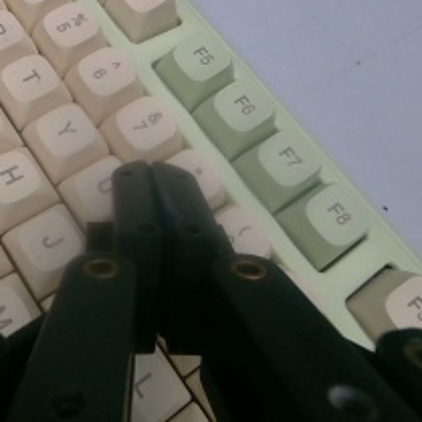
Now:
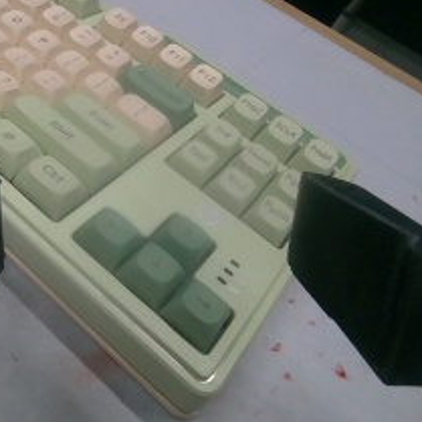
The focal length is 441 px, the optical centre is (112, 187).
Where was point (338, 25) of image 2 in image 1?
out of view
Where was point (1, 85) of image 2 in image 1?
out of view
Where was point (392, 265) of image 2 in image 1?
on the gripper
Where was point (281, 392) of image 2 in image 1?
out of view
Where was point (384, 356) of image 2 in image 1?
on the gripper
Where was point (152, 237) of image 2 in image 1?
out of view
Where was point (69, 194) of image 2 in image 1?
out of view
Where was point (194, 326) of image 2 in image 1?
out of view
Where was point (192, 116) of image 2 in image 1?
out of view
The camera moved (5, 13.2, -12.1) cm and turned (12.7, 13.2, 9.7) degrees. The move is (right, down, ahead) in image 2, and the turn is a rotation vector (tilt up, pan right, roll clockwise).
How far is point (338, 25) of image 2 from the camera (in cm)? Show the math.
In image 1: out of view, so can't triangulate
Estimated depth ≈ 149.0 cm
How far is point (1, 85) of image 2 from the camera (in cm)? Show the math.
In image 1: out of view, so can't triangulate
Estimated depth ≈ 18.0 cm
